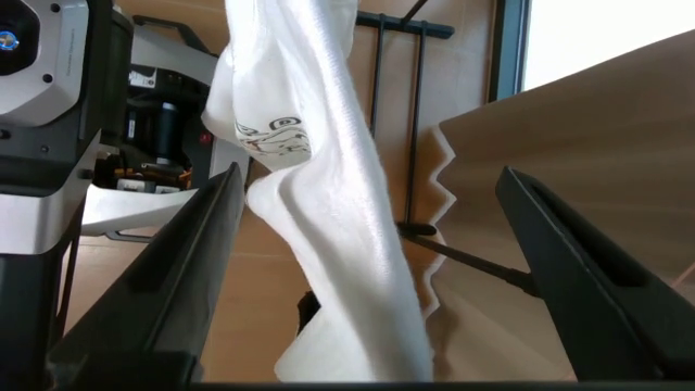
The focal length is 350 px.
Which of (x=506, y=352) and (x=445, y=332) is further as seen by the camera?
(x=445, y=332)

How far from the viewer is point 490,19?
1.31m

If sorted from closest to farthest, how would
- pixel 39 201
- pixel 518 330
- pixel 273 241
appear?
pixel 39 201
pixel 518 330
pixel 273 241

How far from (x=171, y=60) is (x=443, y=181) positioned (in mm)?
950

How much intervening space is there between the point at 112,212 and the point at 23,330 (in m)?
0.62

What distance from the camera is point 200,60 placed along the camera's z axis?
0.93 m

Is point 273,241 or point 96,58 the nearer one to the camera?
point 96,58

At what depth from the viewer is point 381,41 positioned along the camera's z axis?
121.9cm

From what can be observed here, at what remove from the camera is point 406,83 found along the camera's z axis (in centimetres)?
125.4

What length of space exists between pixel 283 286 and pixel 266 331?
163mm

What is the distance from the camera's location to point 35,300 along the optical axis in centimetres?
30.5

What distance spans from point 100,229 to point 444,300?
1.07m

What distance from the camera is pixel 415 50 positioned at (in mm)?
1256

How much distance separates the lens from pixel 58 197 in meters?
0.31

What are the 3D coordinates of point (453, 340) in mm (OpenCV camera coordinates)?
(360, 475, 1154)

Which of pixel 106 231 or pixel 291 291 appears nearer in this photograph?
pixel 106 231

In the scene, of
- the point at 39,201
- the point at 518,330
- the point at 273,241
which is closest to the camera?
the point at 39,201

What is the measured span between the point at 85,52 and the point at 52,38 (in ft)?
0.09

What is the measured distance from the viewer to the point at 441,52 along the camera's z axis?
127.4 centimetres

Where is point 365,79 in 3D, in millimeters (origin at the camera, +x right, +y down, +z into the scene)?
(73, -412, 1227)

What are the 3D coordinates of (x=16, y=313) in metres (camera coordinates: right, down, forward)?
(-0.281, 0.099, 0.296)

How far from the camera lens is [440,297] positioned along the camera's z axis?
49.86 inches

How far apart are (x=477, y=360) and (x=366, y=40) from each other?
3.573ft
